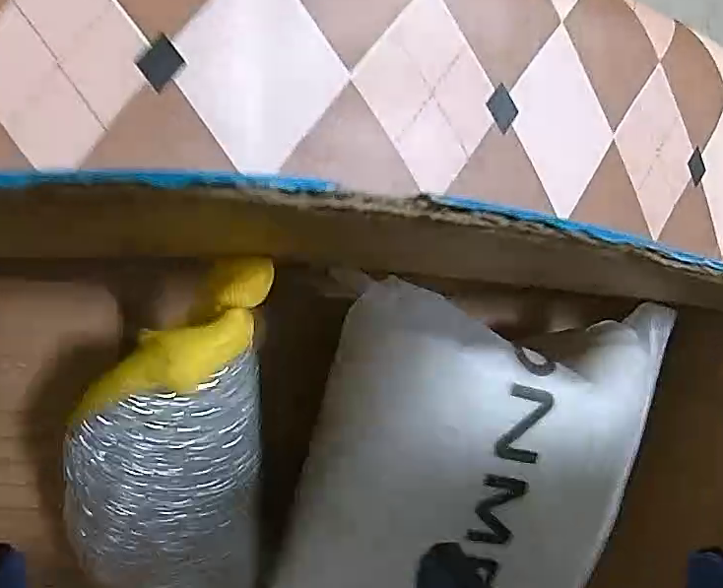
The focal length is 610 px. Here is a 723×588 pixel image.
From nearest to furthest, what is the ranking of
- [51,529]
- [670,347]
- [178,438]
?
[178,438]
[51,529]
[670,347]

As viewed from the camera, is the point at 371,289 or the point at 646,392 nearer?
the point at 371,289

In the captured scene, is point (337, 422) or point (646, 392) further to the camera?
point (646, 392)

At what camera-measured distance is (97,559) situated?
134 millimetres

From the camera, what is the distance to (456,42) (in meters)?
0.198

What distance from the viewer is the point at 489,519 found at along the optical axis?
0.464 ft

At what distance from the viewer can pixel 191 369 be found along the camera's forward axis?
5.14 inches

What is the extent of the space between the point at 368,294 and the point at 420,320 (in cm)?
1.4

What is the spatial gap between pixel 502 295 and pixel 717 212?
0.156m

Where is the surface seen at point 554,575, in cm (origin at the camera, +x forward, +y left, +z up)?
(15.0, -5.8, -7.5)

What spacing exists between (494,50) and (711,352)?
131mm

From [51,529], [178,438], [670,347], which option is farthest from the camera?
[670,347]

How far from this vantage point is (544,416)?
0.465ft

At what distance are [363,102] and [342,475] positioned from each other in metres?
0.114

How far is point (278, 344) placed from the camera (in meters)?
0.169

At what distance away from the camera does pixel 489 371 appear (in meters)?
0.136

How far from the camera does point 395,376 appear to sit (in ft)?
0.451

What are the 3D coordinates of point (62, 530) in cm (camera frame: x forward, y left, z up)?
(15.5, 8.8, -7.1)

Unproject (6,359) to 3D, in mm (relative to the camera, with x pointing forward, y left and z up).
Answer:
(144, 97, -16)

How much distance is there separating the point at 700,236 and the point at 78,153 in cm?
26.6

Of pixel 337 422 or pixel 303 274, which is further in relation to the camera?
pixel 303 274

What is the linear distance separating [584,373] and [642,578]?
0.395 ft

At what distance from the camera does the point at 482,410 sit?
0.448 ft
